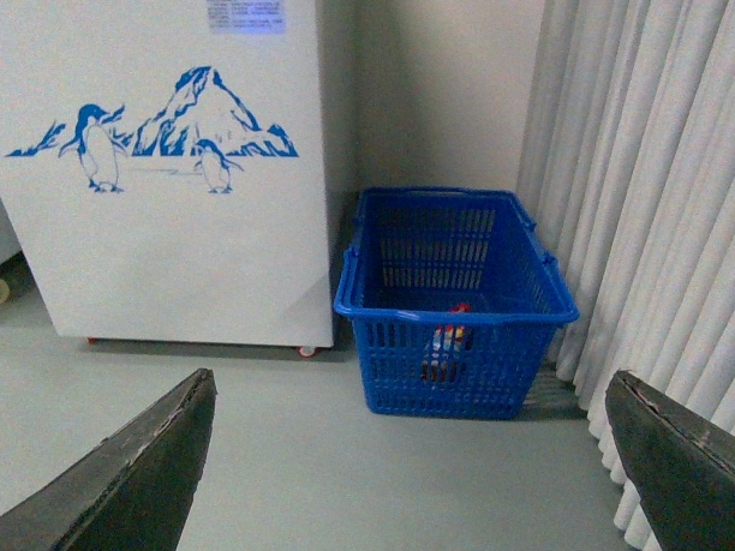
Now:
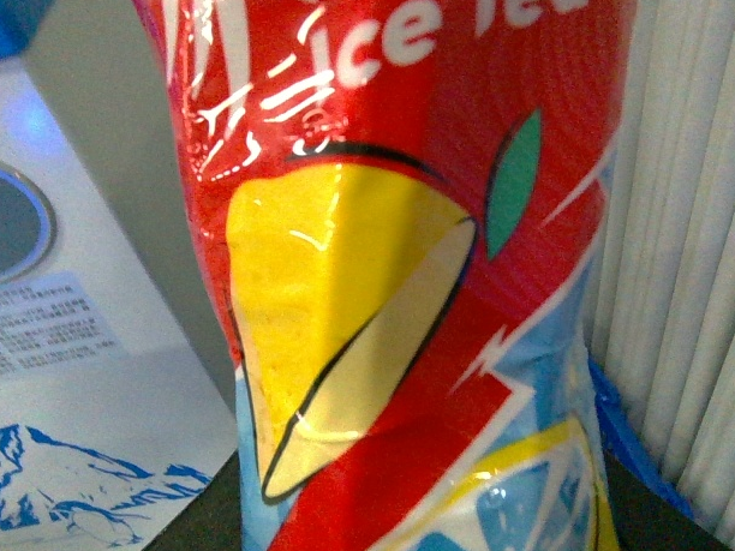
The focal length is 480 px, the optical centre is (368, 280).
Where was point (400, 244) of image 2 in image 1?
out of view
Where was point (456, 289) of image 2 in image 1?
out of view
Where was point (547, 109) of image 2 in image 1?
out of view
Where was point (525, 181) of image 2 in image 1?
out of view
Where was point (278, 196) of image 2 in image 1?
out of view
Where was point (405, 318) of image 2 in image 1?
out of view
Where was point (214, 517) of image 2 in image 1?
on the gripper
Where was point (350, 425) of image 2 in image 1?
out of view
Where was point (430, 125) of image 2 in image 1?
out of view
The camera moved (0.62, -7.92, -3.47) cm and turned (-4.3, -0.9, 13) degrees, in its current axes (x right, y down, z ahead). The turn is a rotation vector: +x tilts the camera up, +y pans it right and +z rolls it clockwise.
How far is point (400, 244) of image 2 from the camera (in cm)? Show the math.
Same point in image 1: out of view, so can't triangulate
Depth ≈ 5.9 cm
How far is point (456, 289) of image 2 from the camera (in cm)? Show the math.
Same point in image 1: out of view, so can't triangulate
Depth ≈ 6.2 cm
